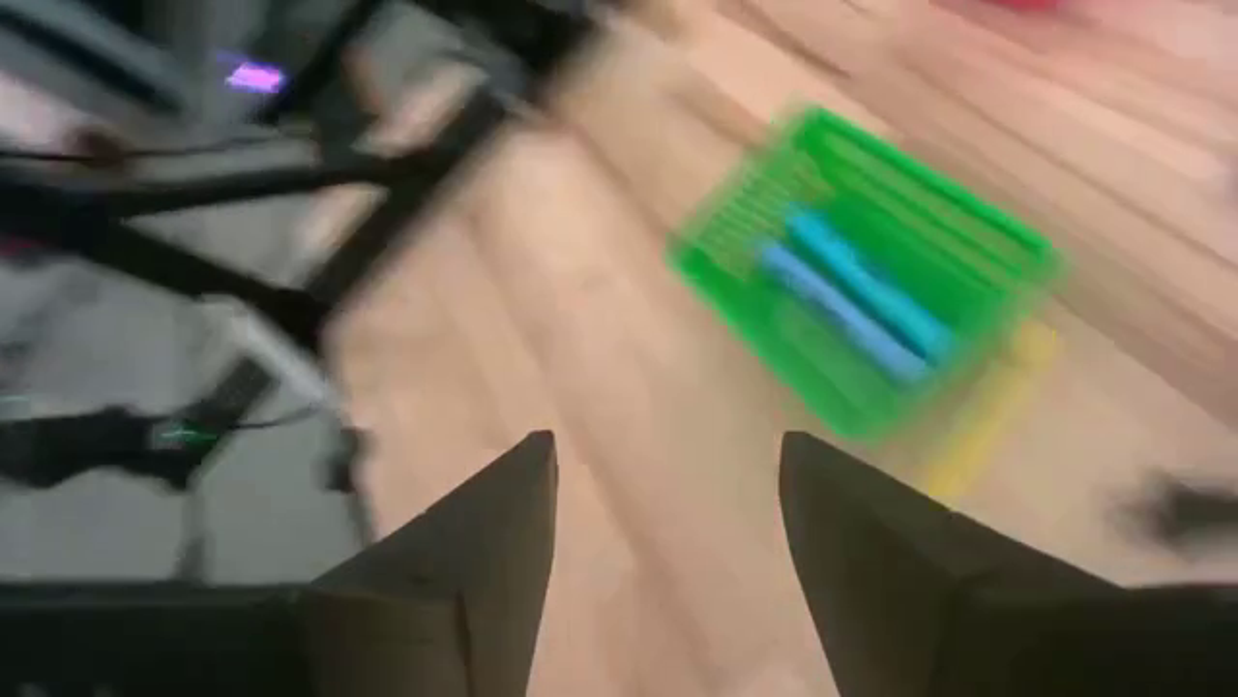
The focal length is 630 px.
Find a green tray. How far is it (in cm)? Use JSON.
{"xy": [960, 254], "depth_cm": 30.2}
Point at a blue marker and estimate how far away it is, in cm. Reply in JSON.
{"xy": [931, 337], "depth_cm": 29.2}
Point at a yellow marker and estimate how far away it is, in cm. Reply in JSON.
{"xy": [1002, 388], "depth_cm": 28.7}
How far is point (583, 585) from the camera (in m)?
0.380
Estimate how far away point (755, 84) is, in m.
0.433
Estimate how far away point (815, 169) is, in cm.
35.5
